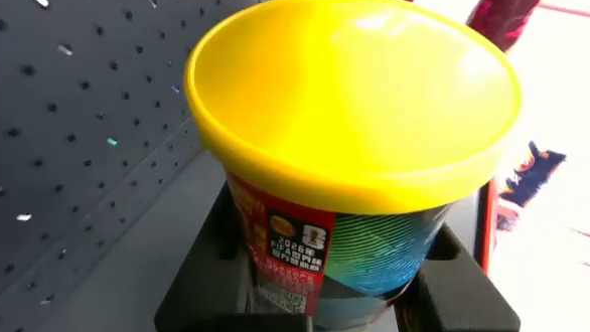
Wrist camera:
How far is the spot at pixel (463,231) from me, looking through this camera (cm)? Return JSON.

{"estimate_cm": 30.3}

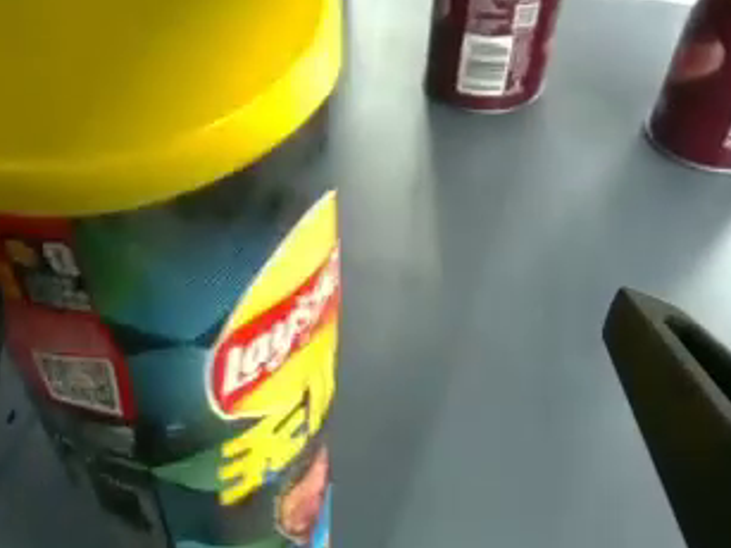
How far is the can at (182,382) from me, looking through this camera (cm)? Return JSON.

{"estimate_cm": 12.5}

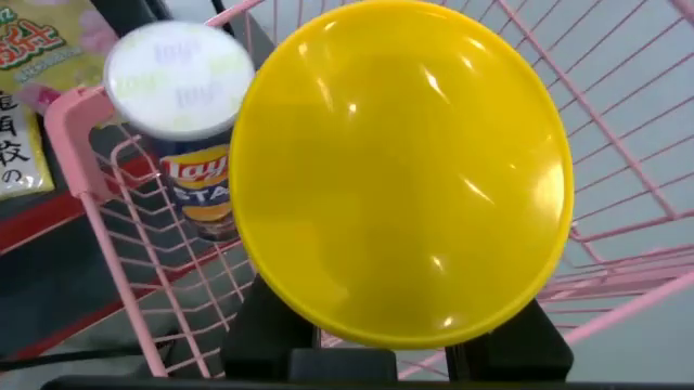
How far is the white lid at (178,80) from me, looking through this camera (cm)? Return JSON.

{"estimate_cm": 18.7}

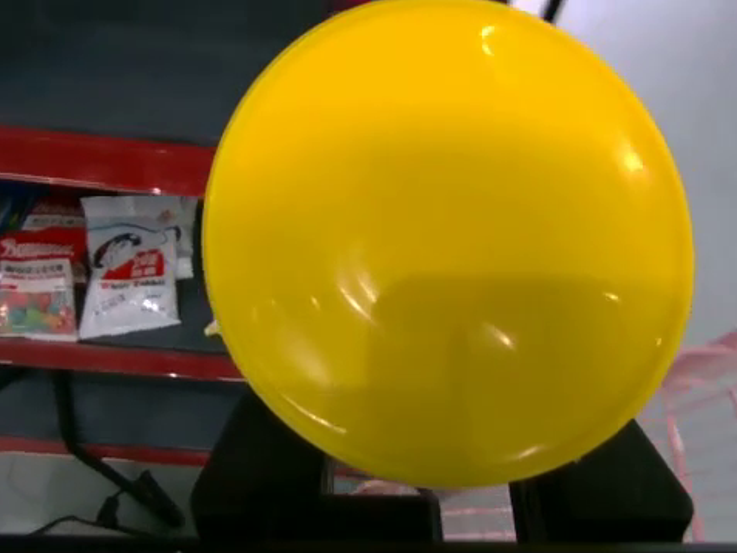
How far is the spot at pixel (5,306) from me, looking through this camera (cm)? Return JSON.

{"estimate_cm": 73.1}

